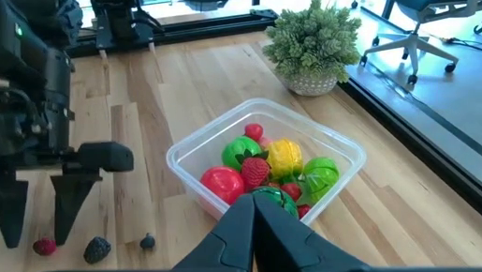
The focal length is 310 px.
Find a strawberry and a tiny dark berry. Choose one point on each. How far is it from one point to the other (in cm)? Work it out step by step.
Strawberry: pixel (255, 172), depth: about 34.8 cm
Tiny dark berry: pixel (96, 251), depth: about 31.4 cm
Gap across the image: about 18.5 cm
Depth gap = 34.8 - 31.4 = 3.4 cm
Straight-line distance = sqrt(gap across the image^2 + depth gap^2) = sqrt(18.5^2 + 3.4^2) = 18.8 cm
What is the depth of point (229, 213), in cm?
8.7
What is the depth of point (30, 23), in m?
0.26
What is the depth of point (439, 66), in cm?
259.5
